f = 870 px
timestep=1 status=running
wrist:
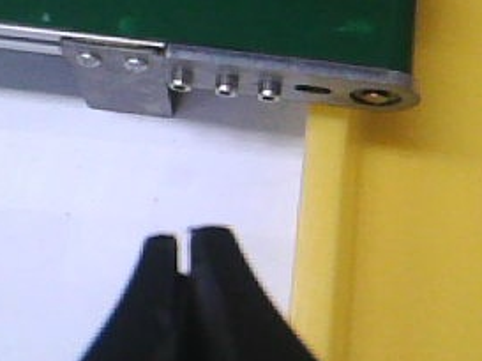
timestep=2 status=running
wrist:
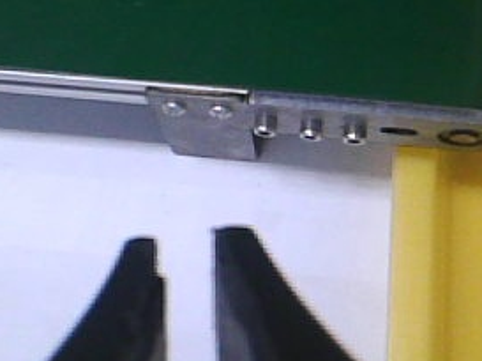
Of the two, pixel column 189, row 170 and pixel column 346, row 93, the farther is pixel column 189, row 170.
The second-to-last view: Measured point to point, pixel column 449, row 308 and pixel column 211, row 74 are 121 millimeters apart.
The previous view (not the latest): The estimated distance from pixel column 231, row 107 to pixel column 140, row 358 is 257 millimeters.
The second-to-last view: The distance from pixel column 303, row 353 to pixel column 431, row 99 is 265 millimeters.
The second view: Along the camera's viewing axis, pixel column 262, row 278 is 100 millimeters out.
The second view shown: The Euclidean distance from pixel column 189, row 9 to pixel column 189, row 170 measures 80 millimeters.
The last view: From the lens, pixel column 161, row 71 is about 278 millimeters away.
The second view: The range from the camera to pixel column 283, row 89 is 274 millimeters.
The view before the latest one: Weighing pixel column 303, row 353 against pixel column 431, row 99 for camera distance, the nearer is pixel column 303, row 353.
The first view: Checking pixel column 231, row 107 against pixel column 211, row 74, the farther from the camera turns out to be pixel column 231, row 107.
